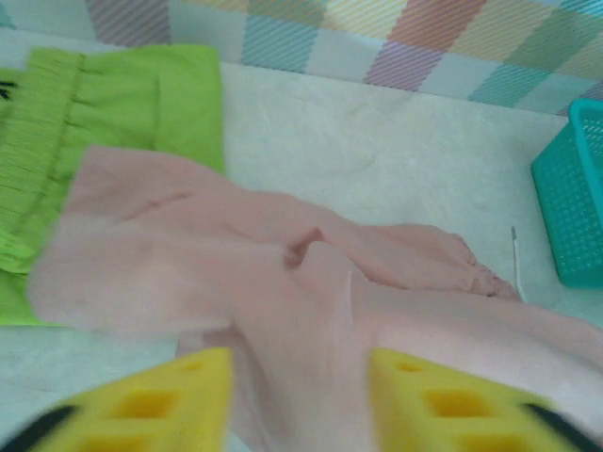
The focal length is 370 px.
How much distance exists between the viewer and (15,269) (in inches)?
12.70

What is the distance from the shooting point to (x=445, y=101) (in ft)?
1.84

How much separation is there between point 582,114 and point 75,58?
61.1cm

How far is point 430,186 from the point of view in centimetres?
50.2

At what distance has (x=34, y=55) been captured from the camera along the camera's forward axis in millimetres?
370

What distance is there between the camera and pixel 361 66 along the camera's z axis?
0.50 meters

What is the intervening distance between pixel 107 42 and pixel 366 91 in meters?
0.34

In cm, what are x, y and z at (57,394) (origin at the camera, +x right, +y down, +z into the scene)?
(-21.2, 14.9, 32.6)

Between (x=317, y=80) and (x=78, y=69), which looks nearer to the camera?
(x=78, y=69)

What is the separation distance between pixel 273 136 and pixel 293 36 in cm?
12.4

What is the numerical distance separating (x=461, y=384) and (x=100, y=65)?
0.45 meters

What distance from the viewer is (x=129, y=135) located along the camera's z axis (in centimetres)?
36.7

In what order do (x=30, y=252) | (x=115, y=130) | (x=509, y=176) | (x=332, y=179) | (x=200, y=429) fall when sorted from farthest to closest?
(x=509, y=176) > (x=332, y=179) > (x=115, y=130) > (x=30, y=252) > (x=200, y=429)

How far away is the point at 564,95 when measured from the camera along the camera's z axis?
0.57 meters

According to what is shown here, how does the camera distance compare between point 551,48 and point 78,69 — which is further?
point 551,48

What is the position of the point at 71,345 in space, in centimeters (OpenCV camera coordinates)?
(-21.0, 11.0, 34.1)

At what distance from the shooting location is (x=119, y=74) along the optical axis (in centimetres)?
38.8

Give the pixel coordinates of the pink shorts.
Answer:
[189,255]
